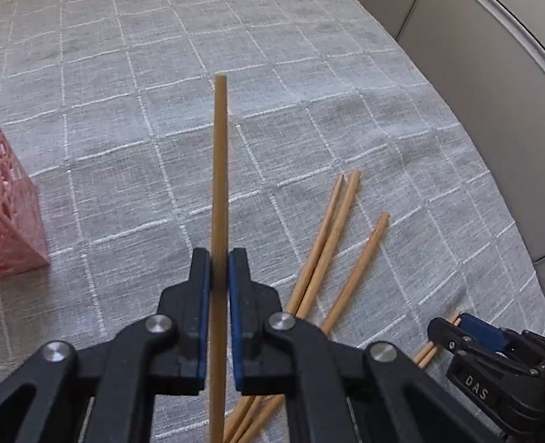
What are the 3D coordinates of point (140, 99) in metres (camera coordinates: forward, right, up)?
(0.260, -0.116, 0.107)

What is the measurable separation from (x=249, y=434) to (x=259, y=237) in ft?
0.447

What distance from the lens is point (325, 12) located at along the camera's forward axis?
400mm

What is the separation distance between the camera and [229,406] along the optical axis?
185 millimetres

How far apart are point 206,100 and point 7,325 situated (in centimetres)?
24.6

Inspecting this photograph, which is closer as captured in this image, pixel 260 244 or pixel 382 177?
pixel 260 244

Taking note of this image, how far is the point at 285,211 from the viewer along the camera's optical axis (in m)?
0.250

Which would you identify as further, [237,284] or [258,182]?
[258,182]

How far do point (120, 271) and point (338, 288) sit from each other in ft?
0.498

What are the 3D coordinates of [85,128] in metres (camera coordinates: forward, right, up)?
(0.234, -0.153, 0.075)

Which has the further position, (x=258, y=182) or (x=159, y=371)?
(x=258, y=182)

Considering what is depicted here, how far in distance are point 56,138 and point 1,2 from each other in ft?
1.065

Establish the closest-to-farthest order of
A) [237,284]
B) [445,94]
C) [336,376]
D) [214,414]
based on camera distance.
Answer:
[336,376] → [237,284] → [214,414] → [445,94]

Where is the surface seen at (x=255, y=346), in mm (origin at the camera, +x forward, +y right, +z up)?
(74, -3, -30)

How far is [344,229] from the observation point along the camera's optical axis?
257 millimetres

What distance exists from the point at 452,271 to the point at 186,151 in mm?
256

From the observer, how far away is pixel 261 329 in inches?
3.07

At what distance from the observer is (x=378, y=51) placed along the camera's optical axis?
385 millimetres

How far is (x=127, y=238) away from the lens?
0.687 feet

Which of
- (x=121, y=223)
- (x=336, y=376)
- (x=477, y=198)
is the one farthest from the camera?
(x=477, y=198)

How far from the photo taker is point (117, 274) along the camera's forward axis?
0.650ft

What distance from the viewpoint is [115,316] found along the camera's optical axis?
7.35 inches

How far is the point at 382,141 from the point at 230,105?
0.151 m
